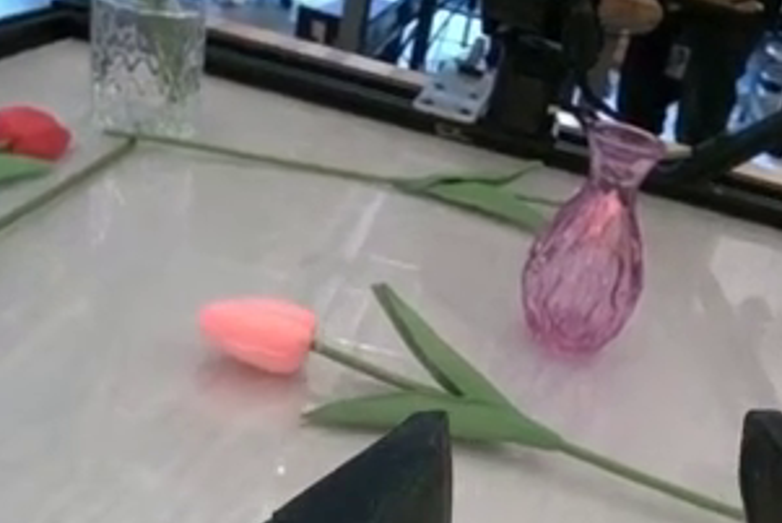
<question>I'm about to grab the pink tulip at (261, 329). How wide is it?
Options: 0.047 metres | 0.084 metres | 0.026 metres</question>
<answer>0.026 metres</answer>
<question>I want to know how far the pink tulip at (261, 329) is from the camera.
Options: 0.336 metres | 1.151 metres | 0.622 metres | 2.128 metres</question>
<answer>0.336 metres</answer>
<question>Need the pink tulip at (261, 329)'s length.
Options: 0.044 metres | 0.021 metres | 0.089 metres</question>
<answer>0.044 metres</answer>
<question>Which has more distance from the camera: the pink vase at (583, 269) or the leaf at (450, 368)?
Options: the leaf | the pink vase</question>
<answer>the pink vase</answer>
